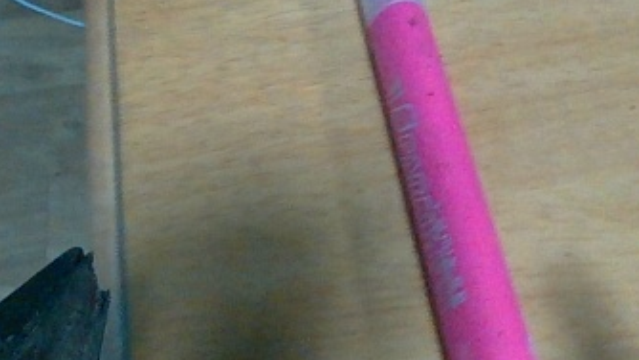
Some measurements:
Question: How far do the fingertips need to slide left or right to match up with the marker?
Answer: right 1.4 centimetres

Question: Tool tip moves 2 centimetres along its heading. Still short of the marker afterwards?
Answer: yes

